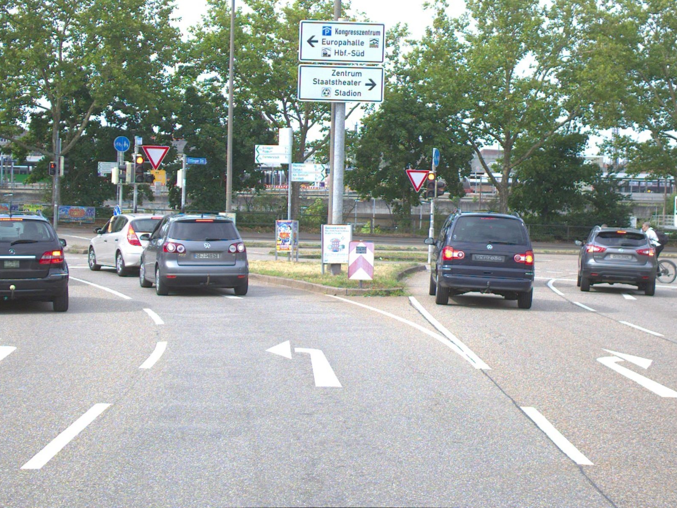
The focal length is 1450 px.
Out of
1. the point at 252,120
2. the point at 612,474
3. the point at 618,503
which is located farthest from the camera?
the point at 252,120

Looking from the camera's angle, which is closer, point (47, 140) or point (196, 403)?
point (196, 403)

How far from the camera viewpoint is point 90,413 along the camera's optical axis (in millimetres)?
11055

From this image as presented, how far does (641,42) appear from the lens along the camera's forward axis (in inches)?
3058

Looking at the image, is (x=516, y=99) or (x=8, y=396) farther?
(x=516, y=99)

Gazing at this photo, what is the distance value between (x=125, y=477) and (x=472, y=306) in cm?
1787

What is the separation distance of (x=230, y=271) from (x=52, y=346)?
35.2ft

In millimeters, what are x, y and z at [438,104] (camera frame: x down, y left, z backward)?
(-7417, -5024, -72528)

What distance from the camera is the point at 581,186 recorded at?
3085 inches

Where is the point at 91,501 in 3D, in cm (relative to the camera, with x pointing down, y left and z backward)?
(132, 132, -774)

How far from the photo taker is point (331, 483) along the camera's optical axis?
848cm

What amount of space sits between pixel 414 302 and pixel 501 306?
1593mm

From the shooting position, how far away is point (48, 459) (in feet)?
29.7

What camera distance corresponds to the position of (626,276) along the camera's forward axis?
34.5 meters

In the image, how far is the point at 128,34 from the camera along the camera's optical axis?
63.7 meters

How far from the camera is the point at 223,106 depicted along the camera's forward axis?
68267 millimetres

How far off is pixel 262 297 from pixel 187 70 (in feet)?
155

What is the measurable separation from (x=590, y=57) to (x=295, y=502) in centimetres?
6800

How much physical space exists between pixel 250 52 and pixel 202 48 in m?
2.22

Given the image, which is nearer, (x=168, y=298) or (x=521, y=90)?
(x=168, y=298)

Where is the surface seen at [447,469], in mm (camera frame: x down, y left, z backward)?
(1320, -669, -8957)

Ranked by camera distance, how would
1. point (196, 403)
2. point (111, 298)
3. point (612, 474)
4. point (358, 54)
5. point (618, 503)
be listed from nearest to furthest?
point (618, 503) < point (612, 474) < point (196, 403) < point (111, 298) < point (358, 54)

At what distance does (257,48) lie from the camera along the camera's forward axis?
65513mm
